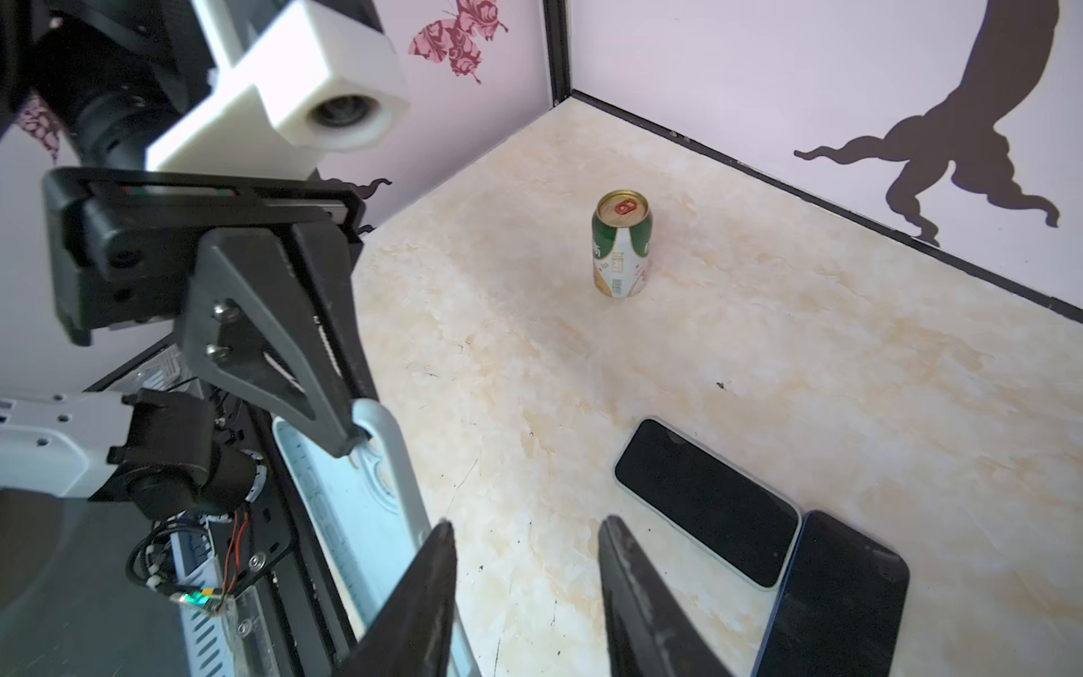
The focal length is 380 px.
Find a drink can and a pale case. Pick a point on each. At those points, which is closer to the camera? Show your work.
Drink can: at (623, 242), depth ≈ 40.0 cm
Pale case: at (706, 502), depth ≈ 34.2 cm
Depths: 34.2 < 40.0
Answer: pale case
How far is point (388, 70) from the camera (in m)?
0.11
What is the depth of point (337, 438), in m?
0.13
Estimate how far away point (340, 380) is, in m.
0.14
